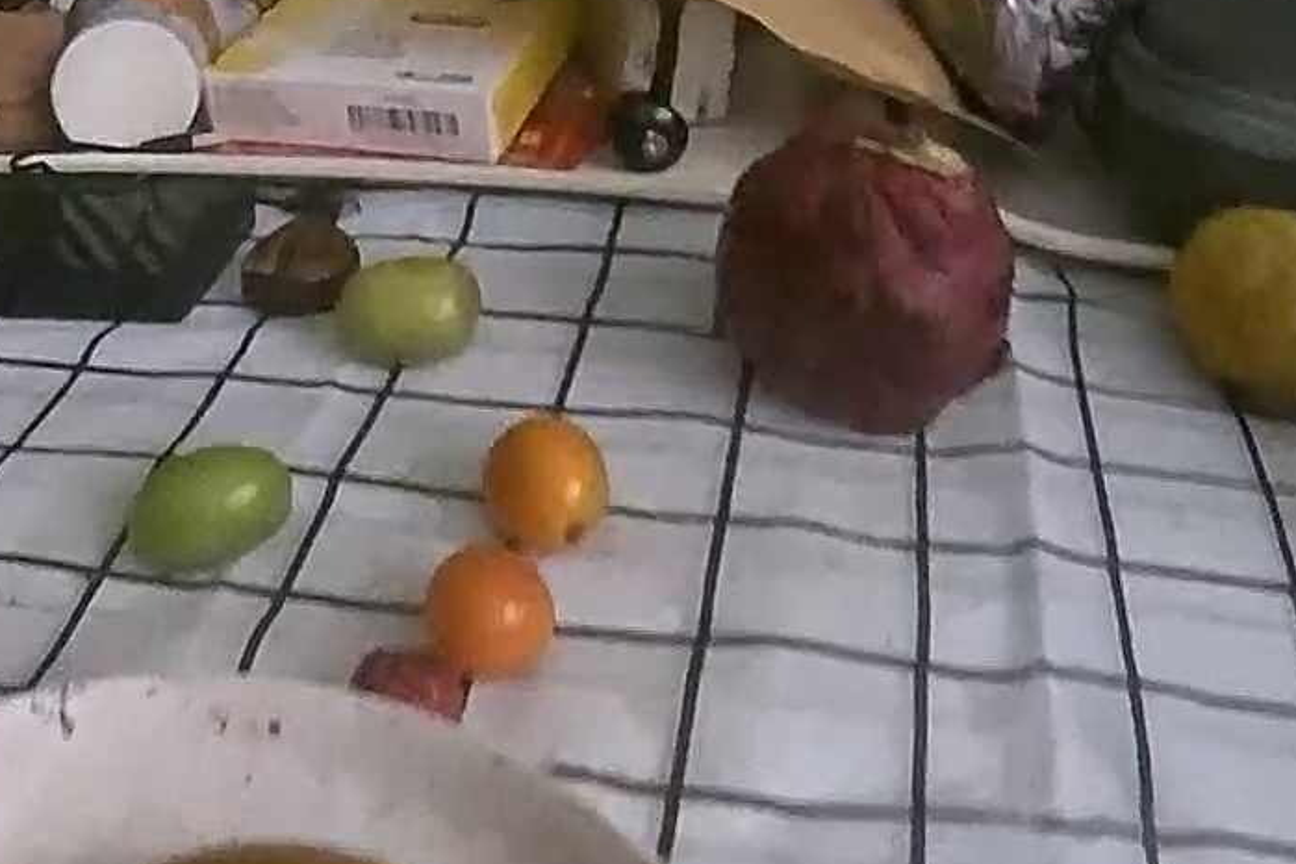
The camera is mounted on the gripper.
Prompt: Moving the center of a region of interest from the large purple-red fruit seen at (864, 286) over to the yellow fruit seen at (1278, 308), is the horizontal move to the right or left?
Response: Right.

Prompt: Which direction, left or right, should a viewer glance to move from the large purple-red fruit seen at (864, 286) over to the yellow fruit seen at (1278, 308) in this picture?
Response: Right.

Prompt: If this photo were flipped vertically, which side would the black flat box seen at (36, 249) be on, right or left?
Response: Left.

